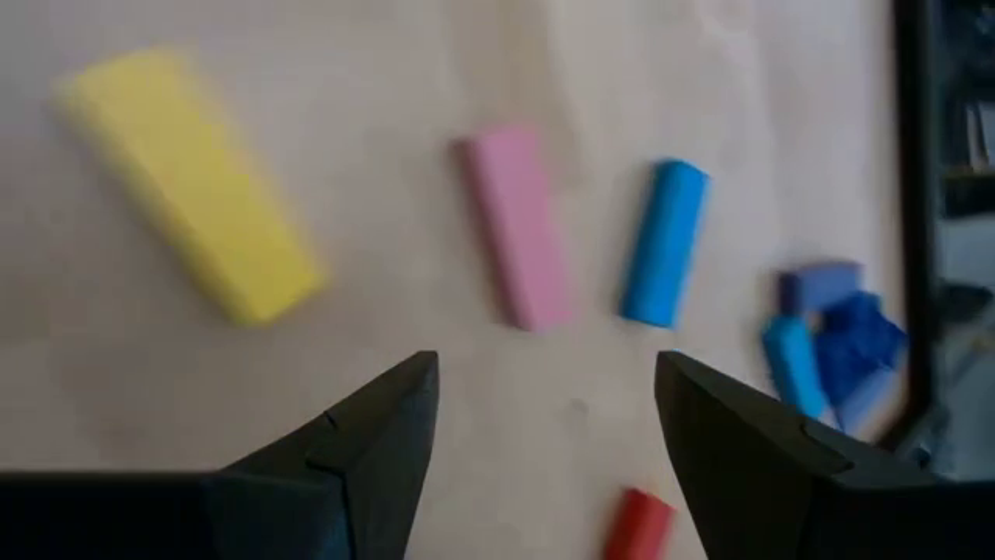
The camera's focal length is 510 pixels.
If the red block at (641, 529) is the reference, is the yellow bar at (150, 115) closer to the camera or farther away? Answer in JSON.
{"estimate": "closer"}
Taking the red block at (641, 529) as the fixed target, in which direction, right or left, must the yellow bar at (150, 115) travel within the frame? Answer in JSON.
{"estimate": "right"}
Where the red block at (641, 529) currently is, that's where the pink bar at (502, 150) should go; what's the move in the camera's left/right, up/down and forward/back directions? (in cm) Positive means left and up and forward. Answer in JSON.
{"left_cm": -6.7, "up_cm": -16.5, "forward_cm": 6.3}
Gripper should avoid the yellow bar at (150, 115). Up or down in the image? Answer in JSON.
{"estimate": "down"}
